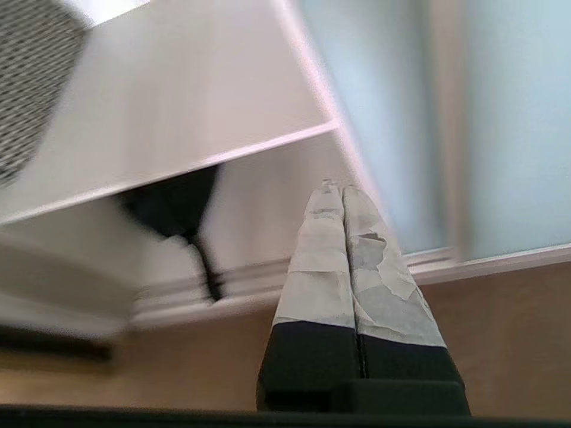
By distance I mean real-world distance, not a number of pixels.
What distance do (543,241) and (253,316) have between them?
0.730 meters

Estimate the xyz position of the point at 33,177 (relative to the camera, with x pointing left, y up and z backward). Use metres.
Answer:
(0.479, 0.070, -0.746)

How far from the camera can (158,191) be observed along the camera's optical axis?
3.506ft

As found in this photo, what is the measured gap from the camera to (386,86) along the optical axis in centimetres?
41.8

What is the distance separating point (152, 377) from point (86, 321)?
0.241 metres

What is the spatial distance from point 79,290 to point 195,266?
29.6 centimetres

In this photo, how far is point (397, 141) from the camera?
1.665ft

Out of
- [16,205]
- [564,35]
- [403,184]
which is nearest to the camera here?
[564,35]

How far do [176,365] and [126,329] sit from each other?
0.637 feet

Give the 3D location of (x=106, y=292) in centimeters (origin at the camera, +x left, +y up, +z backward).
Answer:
(48.7, -21.4, -106.5)

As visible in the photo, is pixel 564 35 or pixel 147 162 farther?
pixel 147 162

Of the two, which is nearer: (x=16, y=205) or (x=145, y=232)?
(x=16, y=205)

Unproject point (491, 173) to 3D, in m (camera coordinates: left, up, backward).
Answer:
(-0.290, 0.057, -0.522)

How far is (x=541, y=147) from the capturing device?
470mm

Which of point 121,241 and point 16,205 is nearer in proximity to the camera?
point 16,205

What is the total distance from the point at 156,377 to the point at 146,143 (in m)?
0.729

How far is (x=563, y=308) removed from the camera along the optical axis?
80.6 centimetres

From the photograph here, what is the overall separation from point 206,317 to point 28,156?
1.969 feet

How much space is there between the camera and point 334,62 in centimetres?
39.0

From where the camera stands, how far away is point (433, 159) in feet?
1.777

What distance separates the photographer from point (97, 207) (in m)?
1.055

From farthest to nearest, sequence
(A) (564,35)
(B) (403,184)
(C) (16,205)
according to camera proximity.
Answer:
(C) (16,205) → (B) (403,184) → (A) (564,35)

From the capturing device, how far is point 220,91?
25.73 inches
